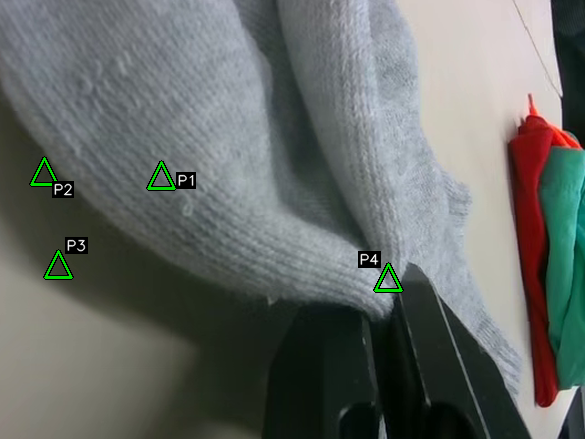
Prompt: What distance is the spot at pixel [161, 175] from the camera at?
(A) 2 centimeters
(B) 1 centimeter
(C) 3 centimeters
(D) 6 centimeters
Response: (D) 6 centimeters

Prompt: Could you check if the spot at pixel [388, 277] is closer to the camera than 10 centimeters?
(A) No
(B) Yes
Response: (B) Yes

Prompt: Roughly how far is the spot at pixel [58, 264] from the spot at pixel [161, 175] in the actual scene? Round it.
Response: 2 centimeters.

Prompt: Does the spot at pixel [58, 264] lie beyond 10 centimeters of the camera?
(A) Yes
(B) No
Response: (B) No

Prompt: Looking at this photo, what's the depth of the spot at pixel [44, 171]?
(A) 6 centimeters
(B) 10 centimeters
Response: (A) 6 centimeters

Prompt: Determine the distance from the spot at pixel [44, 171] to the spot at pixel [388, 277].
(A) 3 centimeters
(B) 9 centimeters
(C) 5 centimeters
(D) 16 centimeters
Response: (C) 5 centimeters

